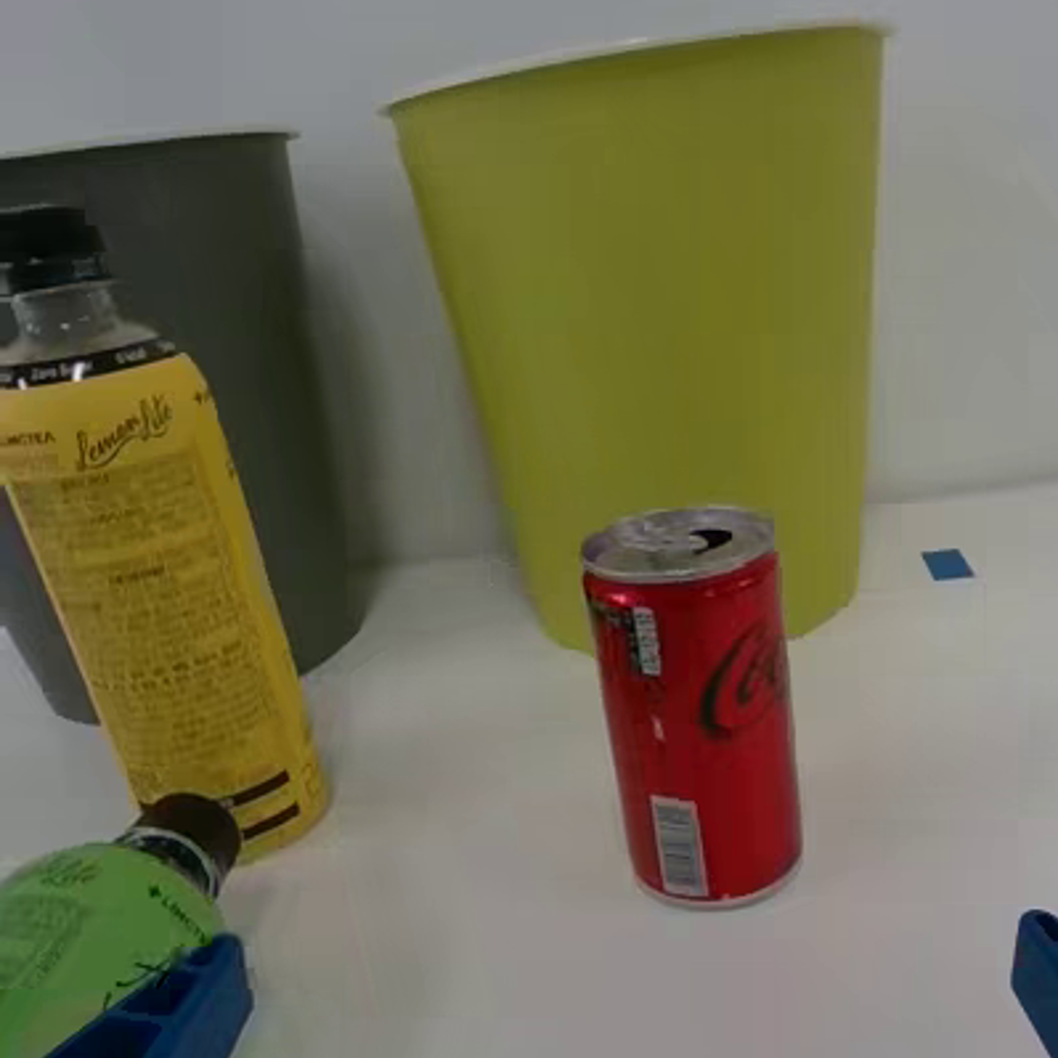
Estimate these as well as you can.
Prompt: dist the light green bin at (664, 308) to the red can at (696, 704)? Measure in meters.
Response: 0.174 metres

Prompt: Longest visible extent of the red can? Measure in meters.
Response: 0.110 metres

Prompt: How wide do my fingers need to spread to hold the red can? Measure in meters.
Response: 0.049 metres

Prompt: What's the depth to the light green bin? Measure in meters.
Response: 0.372 metres

Prompt: What's the camera depth reading for the red can? Measure in meters.
Response: 0.263 metres

